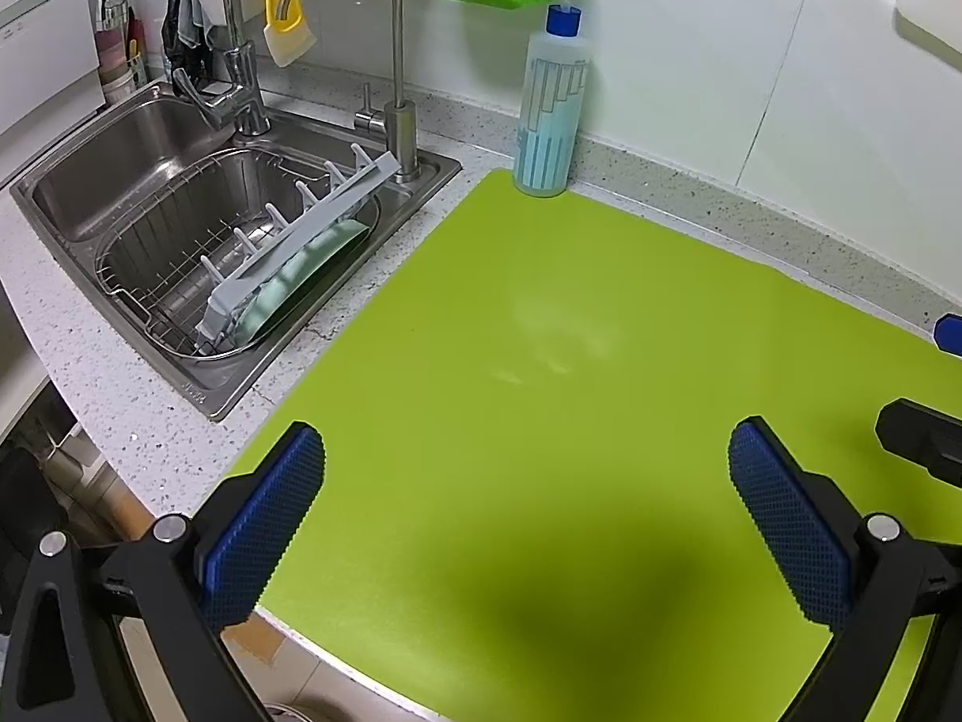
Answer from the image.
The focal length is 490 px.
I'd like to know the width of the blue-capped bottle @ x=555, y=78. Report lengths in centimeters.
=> 6.0cm
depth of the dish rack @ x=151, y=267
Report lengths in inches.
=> 19.9in
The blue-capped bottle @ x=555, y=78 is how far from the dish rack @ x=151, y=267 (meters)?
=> 0.554m
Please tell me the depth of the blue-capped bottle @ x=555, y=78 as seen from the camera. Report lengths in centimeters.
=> 43.9cm
